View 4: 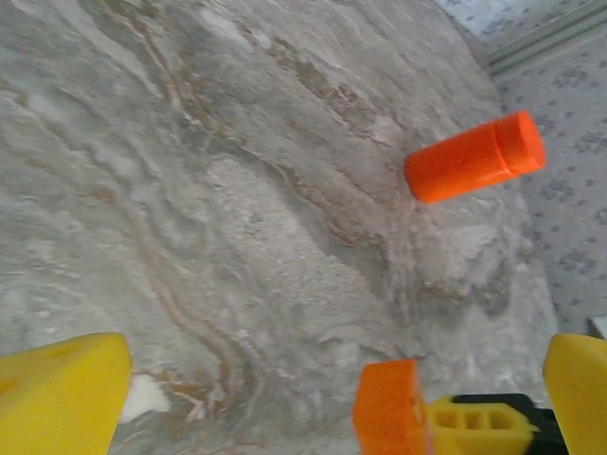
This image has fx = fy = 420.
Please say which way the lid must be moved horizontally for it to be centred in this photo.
left
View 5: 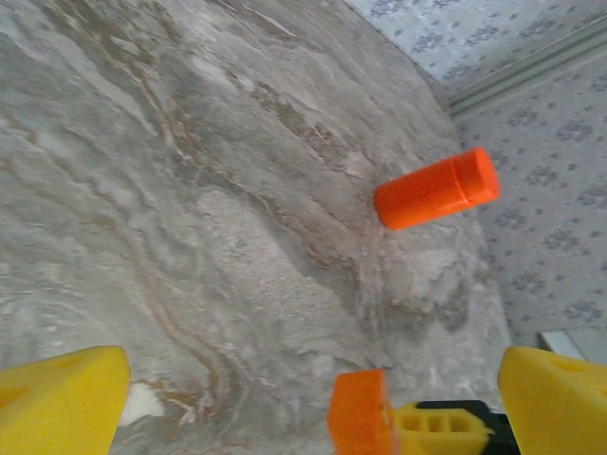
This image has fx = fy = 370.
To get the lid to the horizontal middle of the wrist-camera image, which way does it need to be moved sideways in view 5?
left
